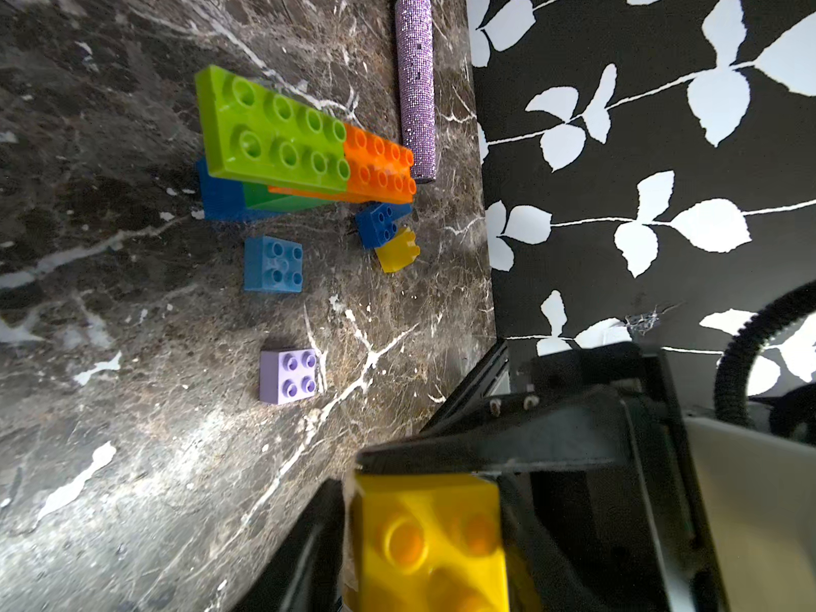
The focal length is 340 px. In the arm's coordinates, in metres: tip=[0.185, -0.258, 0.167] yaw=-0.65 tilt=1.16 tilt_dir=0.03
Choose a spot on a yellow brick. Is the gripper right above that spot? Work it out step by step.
Yellow brick: pixel (428, 534)
Going straight down, the gripper lands at: (139, 428)
Error right in the image ~ -0.014 m (measured parallel to the ground, though from here the point appears right of the landing spot)
Error up in the image ~ -0.001 m
Image right, in the arm's axes = (cos(yaw), sin(yaw)) = (cos(-0.65), sin(-0.65)) = (0.796, -0.605)
Image up, in the arm's axes = (-sin(yaw), cos(yaw)) = (0.605, 0.796)
Move = error right * image right + error up * image up = -0.014 * (0.796, -0.605) + (-0.001) * (0.605, 0.796) = (-0.012, 0.008) m
New position = tip + move = (0.185, -0.258) + (-0.012, 0.008) = (0.173, -0.250) m
Length of the move = sqrt((-0.012)**2 + 0.008**2) = 0.014 m
Lined up (within 0.02 m)? 0.014 < 0.02, so yes
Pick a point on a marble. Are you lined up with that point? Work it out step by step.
Marble: pixel (87, 317)
Going straight down, the gripper lands at: (139, 428)
Error right in the image ~ -0.025 m
Error up in the image ~ 0.050 m
Image right, in the arm's axes = (cos(yaw), sin(yaw)) = (cos(-0.65), sin(-0.65)) = (0.796, -0.605)
Image up, in the arm's axes = (-sin(yaw), cos(yaw)) = (0.605, 0.796)
Move = error right * image right + error up * image up = -0.025 * (0.796, -0.605) + 0.050 * (0.605, 0.796) = (0.010, 0.055) m
New position = tip + move = (0.185, -0.258) + (0.010, 0.055) = (0.195, -0.203) m
Length of the move = sqrt(0.010**2 + 0.055**2) = 0.056 m
Lined up (within 0.02 m)? 0.056 >= 0.02, so no
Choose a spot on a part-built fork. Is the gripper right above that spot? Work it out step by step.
Part-built fork: pixel (300, 143)
Going straight down, the gripper lands at: (139, 428)
Error right in the image ~ 0.004 m
Error up in the image ~ 0.115 m
Image right, in the arm's axes = (cos(yaw), sin(yaw)) = (cos(-0.65), sin(-0.65)) = (0.796, -0.605)
Image up, in the arm's axes = (-sin(yaw), cos(yaw)) = (0.605, 0.796)
Move = error right * image right + error up * image up = 0.004 * (0.796, -0.605) + 0.115 * (0.605, 0.796) = (0.073, 0.089) m
New position = tip + move = (0.185, -0.258) + (0.073, 0.089) = (0.258, -0.169) m
Length of the move = sqrt(0.073**2 + 0.089**2) = 0.115 m
Lined up (within 0.02 m)? 0.115 >= 0.02, so no
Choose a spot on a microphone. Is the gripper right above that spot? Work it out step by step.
Microphone: pixel (415, 79)
Going straight down, the gripper lands at: (139, 428)
Error right in the image ~ 0.212 m
Error up in the image ~ 0.311 m
Image right, in the arm's axes = (cos(yaw), sin(yaw)) = (cos(-0.65), sin(-0.65)) = (0.796, -0.605)
Image up, in the arm's axes = (-sin(yaw), cos(yaw)) = (0.605, 0.796)
Move = error right * image right + error up * image up = 0.212 * (0.796, -0.605) + 0.311 * (0.605, 0.796) = (0.357, 0.119) m
New position = tip + move = (0.185, -0.258) + (0.357, 0.119) = (0.542, -0.139) m
Length of the move = sqrt(0.357**2 + 0.119**2) = 0.376 m
Lined up (within 0.02 m)? 0.376 >= 0.02, so no
